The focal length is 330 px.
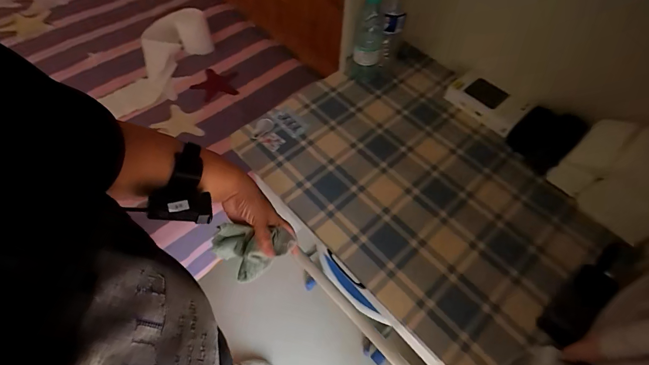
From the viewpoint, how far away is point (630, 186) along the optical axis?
59.7 cm

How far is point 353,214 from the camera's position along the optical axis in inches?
26.50

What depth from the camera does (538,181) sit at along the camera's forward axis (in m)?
0.711

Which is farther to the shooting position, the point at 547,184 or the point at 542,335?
the point at 547,184

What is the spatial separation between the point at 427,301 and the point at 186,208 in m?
0.419

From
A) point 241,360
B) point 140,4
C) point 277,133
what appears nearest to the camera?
point 277,133

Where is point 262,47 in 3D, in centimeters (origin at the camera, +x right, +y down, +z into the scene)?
(-23.9, -52.5, 128.7)

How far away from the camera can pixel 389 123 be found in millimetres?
792

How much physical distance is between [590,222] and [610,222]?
0.032m

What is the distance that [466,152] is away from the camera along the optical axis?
2.451 ft

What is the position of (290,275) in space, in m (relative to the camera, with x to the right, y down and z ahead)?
(-0.131, 0.360, 1.285)

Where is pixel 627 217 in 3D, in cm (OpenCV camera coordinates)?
(56.9, 6.5, 62.2)

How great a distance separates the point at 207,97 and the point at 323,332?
94.2 centimetres

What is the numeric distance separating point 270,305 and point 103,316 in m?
1.127

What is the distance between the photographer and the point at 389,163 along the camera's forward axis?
72.4 centimetres

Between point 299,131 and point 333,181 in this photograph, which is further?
point 299,131

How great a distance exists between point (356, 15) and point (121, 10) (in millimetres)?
1365

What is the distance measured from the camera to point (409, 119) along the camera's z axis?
2.638 ft

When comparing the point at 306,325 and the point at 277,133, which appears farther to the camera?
the point at 306,325

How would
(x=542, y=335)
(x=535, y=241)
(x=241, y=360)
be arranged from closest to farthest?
1. (x=542, y=335)
2. (x=535, y=241)
3. (x=241, y=360)

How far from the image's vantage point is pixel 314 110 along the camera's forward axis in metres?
0.815

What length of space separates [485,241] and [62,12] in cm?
201.1

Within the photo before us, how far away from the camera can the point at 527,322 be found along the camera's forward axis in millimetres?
546
